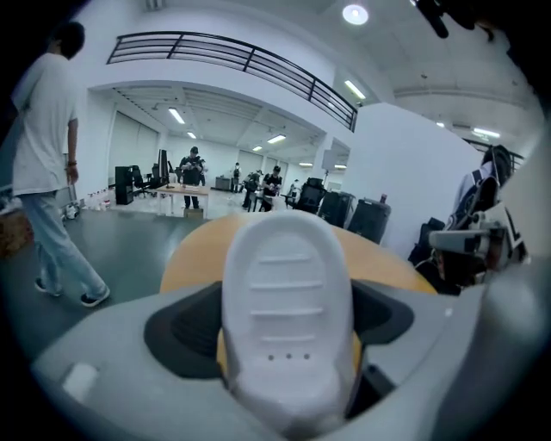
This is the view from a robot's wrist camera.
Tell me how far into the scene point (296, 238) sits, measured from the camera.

About 9.8 cm

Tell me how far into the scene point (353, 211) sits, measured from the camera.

About 252.3 cm

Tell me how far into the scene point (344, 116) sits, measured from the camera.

About 252.0 cm

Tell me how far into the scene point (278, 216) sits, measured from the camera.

About 9.9 cm

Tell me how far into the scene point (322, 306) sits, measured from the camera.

About 8.5 cm

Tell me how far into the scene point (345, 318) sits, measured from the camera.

About 7.9 cm

